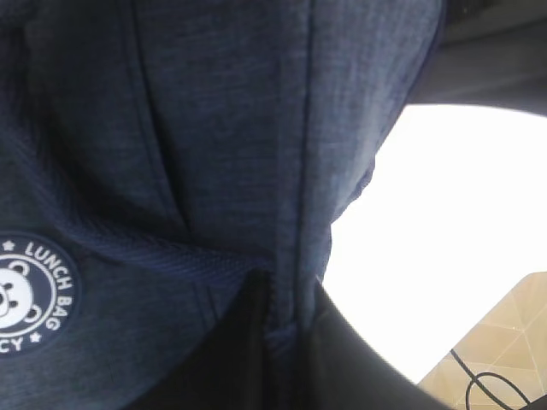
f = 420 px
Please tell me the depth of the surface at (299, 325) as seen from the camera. 8.8 centimeters
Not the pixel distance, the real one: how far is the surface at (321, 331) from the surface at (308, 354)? 0.7 centimeters
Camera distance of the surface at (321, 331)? 8.5 centimeters
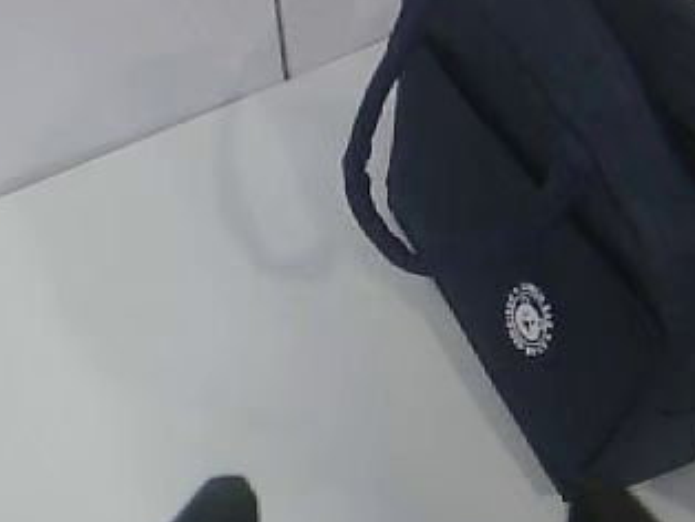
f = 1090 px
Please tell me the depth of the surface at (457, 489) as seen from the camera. 51.4 centimeters
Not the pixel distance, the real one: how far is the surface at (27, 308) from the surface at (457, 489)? 24.7 centimeters
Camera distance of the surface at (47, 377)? 56.2 centimeters
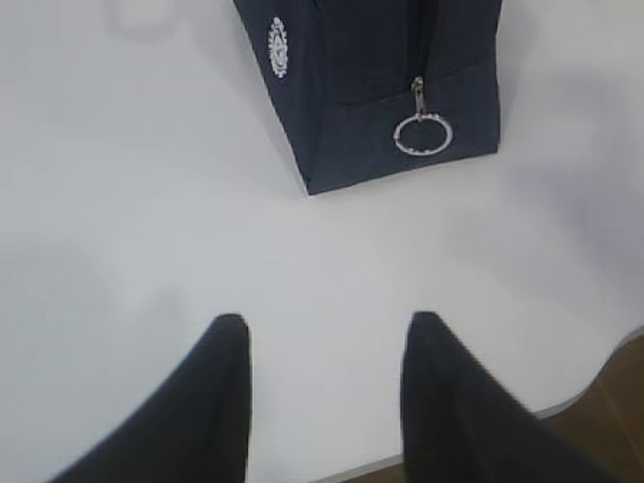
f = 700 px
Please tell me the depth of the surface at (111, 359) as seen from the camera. 39.3 centimeters
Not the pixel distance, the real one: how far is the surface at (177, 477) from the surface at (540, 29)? 44.8 centimeters
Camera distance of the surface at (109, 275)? 41.6 centimeters
